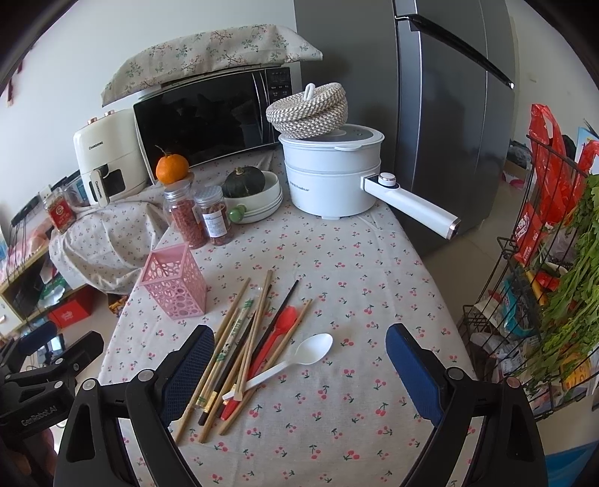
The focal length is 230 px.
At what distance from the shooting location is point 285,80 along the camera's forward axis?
50.0 centimetres

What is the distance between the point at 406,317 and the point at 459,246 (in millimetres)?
783

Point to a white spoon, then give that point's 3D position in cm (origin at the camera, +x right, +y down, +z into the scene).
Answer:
(299,355), at (-0.2, 11.8, 28.0)

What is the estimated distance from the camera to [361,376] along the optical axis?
257mm

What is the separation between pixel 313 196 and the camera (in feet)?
1.539

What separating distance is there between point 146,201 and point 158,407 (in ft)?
2.267

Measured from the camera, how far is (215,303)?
0.365 metres

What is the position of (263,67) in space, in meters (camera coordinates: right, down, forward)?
(-0.102, -0.532, 0.453)

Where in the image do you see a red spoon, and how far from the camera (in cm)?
(279, 333), 31.0 cm

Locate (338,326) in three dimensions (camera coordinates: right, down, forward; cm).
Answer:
(5.3, 8.9, 31.8)

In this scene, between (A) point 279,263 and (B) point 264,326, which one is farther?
(A) point 279,263

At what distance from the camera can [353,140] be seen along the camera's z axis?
1.321ft

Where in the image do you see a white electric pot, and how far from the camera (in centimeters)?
[333, 175], 42.1 centimeters

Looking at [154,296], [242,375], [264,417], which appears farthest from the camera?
[154,296]

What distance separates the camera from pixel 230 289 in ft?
1.267

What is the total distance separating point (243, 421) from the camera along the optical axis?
0.732 feet

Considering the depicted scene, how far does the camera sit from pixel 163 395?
0.200 feet

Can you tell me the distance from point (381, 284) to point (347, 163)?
231 mm

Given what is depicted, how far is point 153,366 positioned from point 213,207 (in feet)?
1.018

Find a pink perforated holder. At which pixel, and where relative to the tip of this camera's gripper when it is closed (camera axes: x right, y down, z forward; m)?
(175, 284), offset (-0.176, -0.007, 0.159)

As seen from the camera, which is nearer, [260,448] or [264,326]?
[260,448]
